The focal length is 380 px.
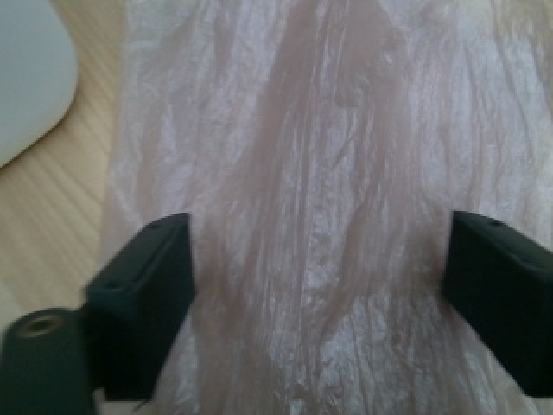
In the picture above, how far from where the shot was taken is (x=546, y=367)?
0.204 feet

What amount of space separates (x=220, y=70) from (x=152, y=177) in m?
0.041

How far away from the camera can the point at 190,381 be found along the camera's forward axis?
10.0cm

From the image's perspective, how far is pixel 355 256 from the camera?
10.6cm

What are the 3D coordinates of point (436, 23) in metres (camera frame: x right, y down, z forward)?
(0.053, -0.062, 0.123)

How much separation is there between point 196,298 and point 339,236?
0.044 metres

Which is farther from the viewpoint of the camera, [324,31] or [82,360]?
[324,31]

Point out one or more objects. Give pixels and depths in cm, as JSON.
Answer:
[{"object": "thin plastic bag", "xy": [334, 173], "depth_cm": 11.2}]

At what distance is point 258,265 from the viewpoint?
106 millimetres

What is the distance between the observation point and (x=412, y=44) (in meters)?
0.122

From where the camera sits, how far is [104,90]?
4.77 inches

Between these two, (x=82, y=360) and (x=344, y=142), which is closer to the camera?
(x=82, y=360)

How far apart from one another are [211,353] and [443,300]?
0.213ft

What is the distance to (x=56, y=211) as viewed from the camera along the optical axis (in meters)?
0.112

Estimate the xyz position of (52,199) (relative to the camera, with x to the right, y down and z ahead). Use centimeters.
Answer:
(-6.7, -0.2, 11.3)

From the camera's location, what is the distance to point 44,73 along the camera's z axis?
12.2cm

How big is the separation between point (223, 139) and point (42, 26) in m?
0.075
